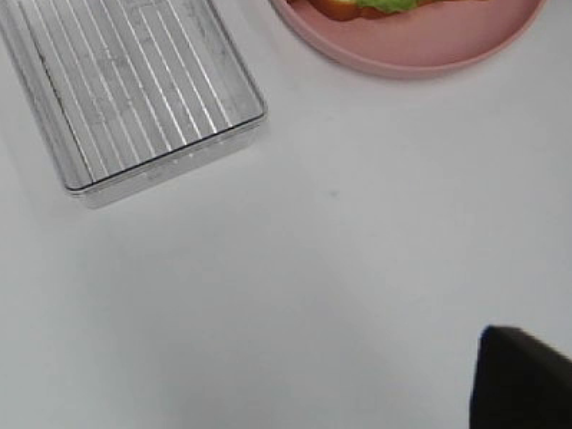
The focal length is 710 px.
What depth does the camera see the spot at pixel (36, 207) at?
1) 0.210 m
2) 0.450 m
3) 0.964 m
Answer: 2)
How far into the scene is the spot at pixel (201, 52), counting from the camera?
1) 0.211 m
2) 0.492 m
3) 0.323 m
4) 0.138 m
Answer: 2)
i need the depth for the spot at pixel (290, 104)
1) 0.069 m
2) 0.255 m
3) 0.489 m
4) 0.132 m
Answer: 3)
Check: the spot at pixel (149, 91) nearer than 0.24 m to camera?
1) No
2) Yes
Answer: 1)
